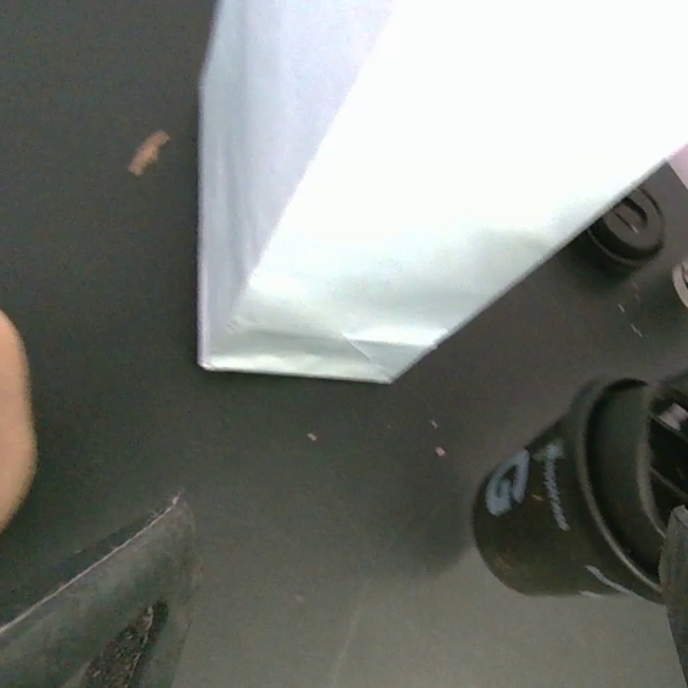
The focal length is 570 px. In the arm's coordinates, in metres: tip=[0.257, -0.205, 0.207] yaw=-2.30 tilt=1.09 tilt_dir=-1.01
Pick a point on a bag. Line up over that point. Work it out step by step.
Bag: pixel (406, 151)
Going straight down, the gripper lands at: (219, 640)
Gap right in the image ≈ 0.000 m
Gap up in the image ≈ 0.126 m
Image right, in the arm's axes = (cos(yaw), sin(yaw)) = (cos(-2.30), sin(-2.30)) = (-0.666, -0.746)
Image up, in the arm's axes = (-sin(yaw), cos(yaw)) = (0.746, -0.666)
Move = gap right × image right + gap up × image up = 0.000 × (-0.666, -0.746) + 0.126 × (0.746, -0.666) = (0.094, -0.084) m
Goal = tip + move = (0.257, -0.205) + (0.094, -0.084) = (0.351, -0.289) m
Distance to move = √(0.094² + (-0.084)²) = 0.126 m
Lined up before moving (within 0.02 m)? 0.126 ≥ 0.02, so no
